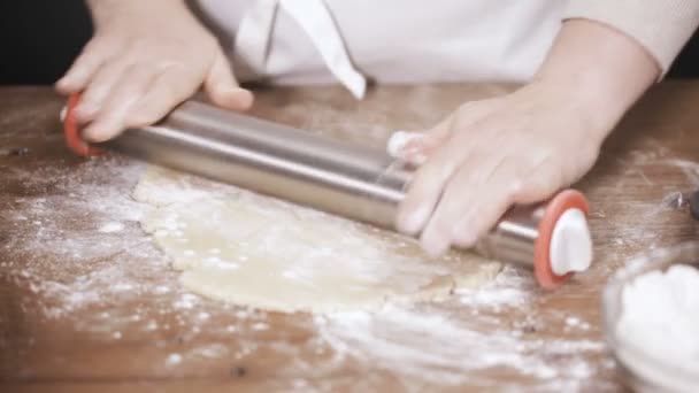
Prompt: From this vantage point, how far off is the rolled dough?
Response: 1.008 m

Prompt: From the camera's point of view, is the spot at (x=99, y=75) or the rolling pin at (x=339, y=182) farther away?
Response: The spot at (x=99, y=75)

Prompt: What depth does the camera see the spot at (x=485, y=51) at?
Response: 1.258 m

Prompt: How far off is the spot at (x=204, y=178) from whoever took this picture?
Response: 1.117 m

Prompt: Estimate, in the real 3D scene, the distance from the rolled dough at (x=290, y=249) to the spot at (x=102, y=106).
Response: 0.239 m

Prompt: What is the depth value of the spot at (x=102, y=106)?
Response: 1.136 m

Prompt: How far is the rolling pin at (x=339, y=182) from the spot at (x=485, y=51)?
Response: 0.316 m

